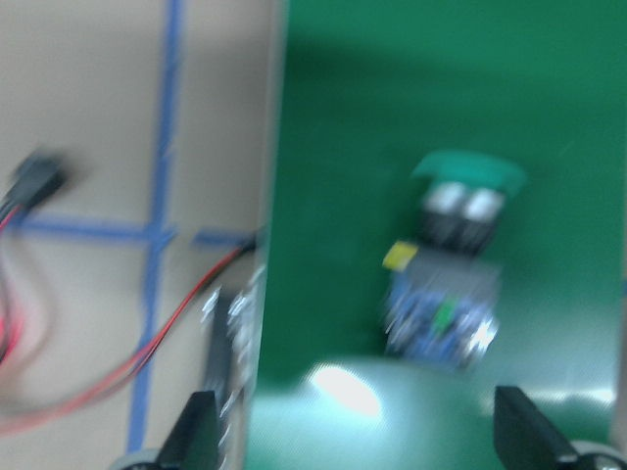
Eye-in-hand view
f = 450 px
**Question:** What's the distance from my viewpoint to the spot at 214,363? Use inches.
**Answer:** Approx. 8.9 inches

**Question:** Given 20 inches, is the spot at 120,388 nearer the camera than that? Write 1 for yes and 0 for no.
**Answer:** 1

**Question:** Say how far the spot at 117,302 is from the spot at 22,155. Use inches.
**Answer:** Approx. 3.9 inches

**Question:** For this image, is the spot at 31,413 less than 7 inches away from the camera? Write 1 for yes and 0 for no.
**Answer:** 0

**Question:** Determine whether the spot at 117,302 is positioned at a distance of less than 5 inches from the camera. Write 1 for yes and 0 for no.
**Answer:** 0

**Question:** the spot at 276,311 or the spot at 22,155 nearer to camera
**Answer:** The spot at 276,311

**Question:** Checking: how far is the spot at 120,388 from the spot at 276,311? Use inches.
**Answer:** Approx. 5.1 inches

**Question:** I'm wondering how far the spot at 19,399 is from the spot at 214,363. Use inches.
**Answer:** Approx. 5.0 inches

